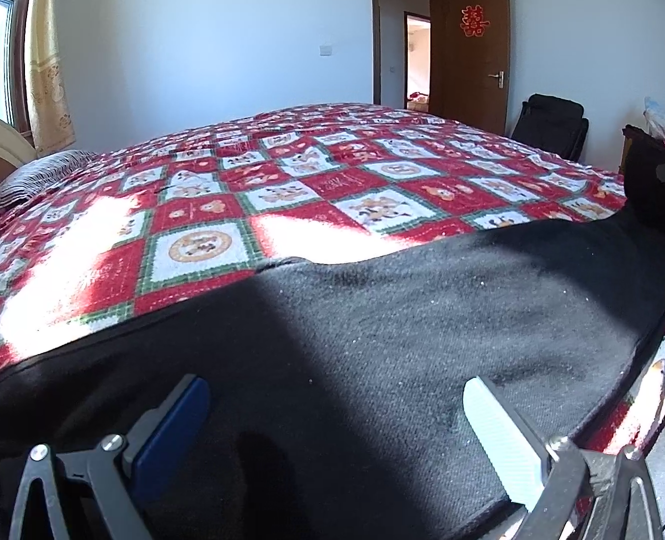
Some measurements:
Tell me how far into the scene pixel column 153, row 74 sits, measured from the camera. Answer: Roughly 1566 millimeters
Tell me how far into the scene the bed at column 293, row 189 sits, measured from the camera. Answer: Roughly 348 millimeters
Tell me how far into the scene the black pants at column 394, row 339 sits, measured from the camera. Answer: Roughly 142 millimeters
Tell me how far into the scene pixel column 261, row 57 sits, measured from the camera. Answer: Roughly 1843 millimeters
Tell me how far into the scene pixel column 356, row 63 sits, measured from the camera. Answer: Roughly 2130 millimeters
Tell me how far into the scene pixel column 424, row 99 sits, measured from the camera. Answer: Roughly 4050 millimeters
